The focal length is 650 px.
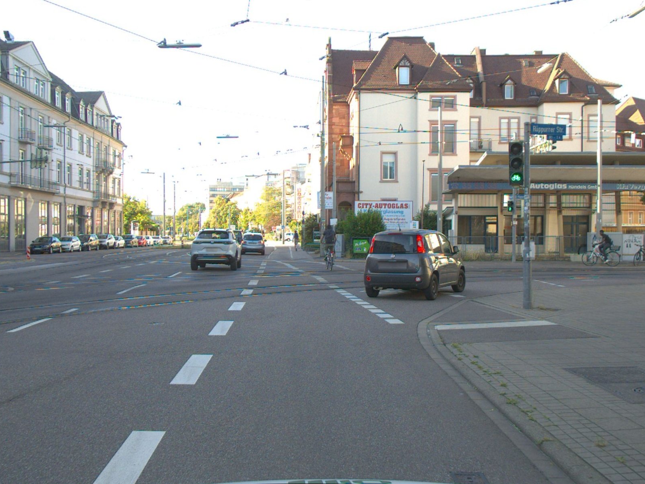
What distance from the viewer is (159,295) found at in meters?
15.4

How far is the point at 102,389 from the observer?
20.0 ft

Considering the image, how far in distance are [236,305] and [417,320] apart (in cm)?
394

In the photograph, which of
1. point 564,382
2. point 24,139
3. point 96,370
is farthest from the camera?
point 24,139

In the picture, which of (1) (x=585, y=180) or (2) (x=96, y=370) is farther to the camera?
(1) (x=585, y=180)

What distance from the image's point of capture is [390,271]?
1418 cm

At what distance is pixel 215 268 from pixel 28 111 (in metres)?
39.9

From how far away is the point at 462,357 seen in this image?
7.77 metres

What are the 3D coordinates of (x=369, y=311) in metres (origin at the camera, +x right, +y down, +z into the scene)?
(0.86, 1.24, 12.13)

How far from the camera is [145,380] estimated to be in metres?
6.46

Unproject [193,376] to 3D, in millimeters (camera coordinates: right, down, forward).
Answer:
(-1334, 1325, 6715)

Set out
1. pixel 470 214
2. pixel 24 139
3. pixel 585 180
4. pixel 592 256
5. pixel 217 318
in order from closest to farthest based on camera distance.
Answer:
pixel 217 318 → pixel 592 256 → pixel 585 180 → pixel 470 214 → pixel 24 139

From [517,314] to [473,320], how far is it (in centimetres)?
110

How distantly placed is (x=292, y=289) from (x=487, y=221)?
3661 cm

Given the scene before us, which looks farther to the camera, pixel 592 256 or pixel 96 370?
pixel 592 256

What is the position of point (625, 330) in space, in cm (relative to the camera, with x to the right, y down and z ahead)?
(436, 121, 951)

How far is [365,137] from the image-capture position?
183 ft

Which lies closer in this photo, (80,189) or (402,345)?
(402,345)

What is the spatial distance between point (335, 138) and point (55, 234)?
29.8 meters

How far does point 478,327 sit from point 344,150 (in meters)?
48.2

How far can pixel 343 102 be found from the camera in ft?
199

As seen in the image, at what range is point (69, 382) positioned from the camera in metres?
6.44

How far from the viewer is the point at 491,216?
167ft
